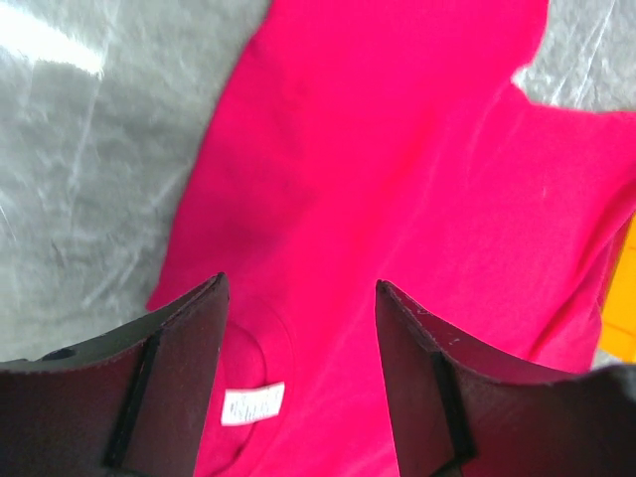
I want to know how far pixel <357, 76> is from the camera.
8.9 inches
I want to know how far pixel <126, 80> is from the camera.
6.7 inches
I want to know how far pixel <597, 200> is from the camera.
17.0 inches
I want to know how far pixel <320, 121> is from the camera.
8.8 inches
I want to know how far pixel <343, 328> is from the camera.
11.1 inches
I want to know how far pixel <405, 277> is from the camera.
12.0 inches
